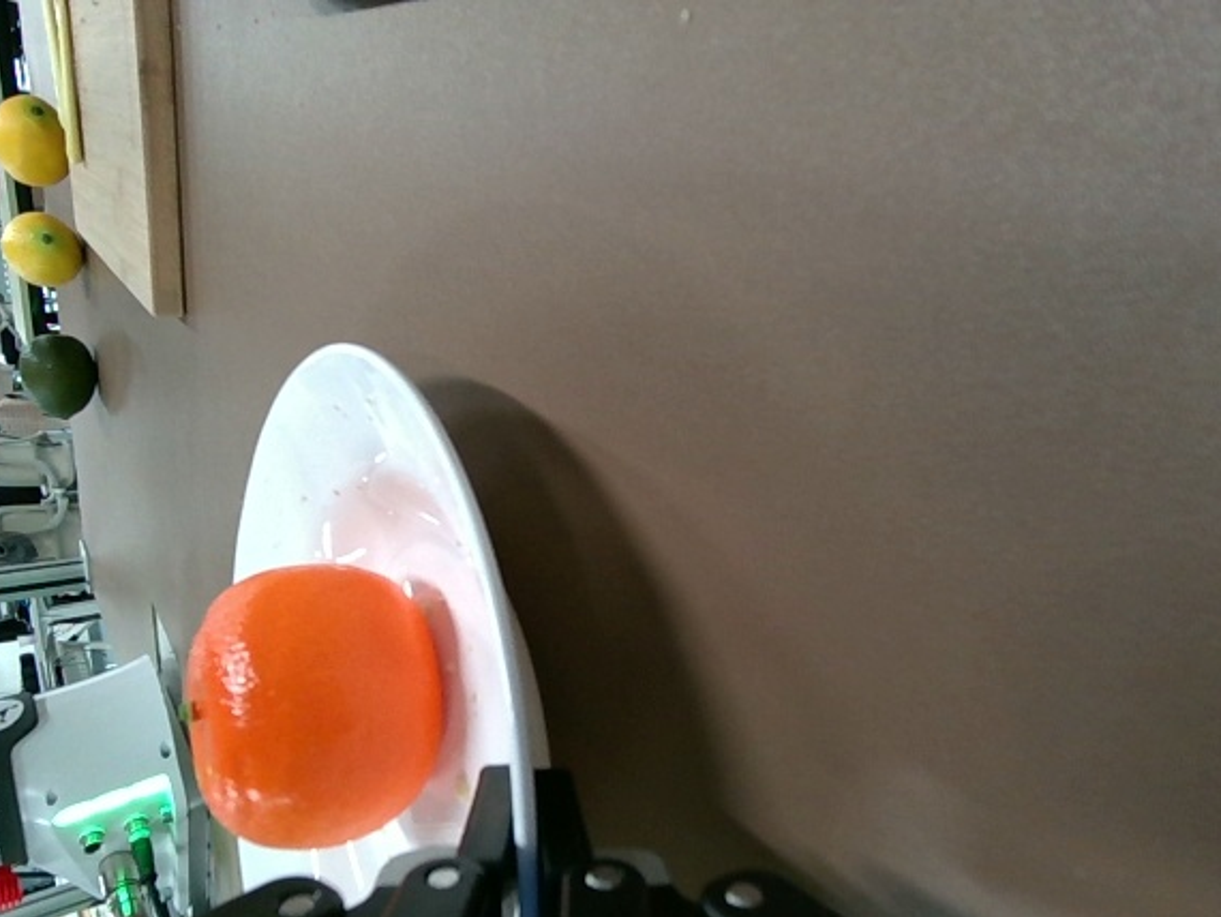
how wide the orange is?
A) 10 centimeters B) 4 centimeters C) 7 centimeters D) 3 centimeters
C)
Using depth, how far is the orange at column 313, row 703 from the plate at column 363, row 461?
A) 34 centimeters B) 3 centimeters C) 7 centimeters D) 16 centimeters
C)
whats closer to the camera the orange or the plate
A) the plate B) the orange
B)
